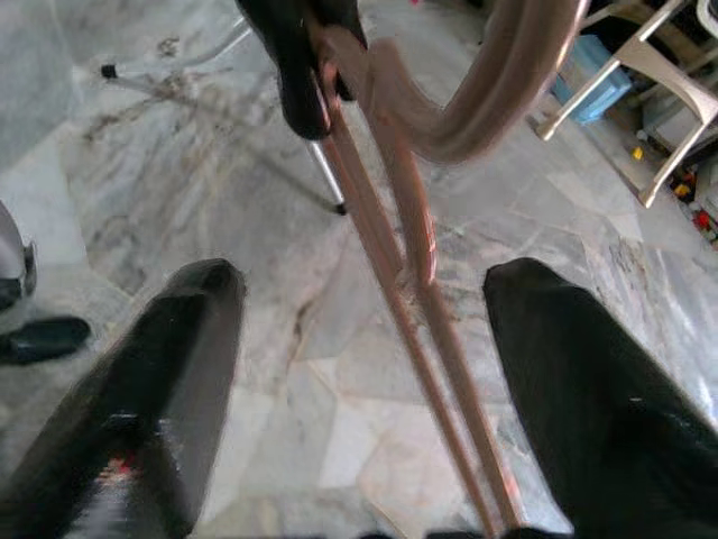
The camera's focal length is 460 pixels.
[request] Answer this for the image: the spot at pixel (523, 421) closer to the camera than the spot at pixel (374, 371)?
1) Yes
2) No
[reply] 1
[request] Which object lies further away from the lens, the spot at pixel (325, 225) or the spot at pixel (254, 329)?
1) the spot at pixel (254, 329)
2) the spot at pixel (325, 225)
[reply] 2
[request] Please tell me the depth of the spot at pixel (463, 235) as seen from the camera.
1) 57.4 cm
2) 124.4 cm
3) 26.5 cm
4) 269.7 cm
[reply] 2
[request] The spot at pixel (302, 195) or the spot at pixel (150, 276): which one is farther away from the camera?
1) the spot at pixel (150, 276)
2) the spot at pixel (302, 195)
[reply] 2
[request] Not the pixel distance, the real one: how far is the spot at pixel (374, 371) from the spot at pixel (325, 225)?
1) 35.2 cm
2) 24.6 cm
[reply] 1
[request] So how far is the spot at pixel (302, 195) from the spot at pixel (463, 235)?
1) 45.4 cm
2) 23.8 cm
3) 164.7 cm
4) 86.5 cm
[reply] 1
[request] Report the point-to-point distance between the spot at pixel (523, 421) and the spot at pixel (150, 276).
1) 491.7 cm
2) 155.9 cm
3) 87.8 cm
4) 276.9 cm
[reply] 3
